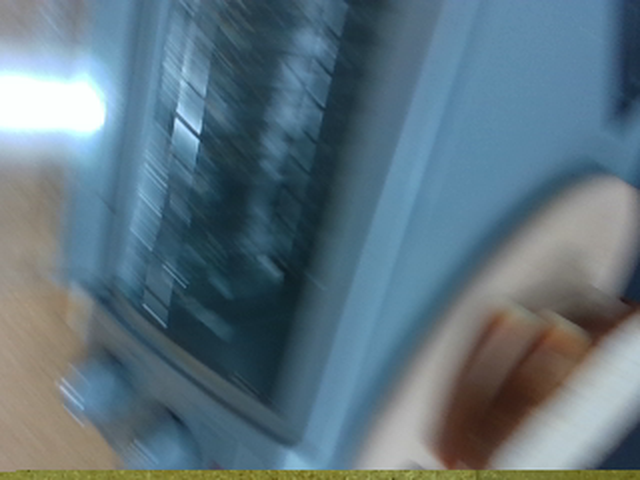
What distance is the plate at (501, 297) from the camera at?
25.7 cm

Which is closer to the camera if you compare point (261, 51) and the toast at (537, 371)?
The toast at (537, 371)

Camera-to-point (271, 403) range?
27.2 cm

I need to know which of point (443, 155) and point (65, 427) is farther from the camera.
Point (65, 427)

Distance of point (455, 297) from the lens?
25.7 cm

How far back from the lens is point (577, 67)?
24.7 cm

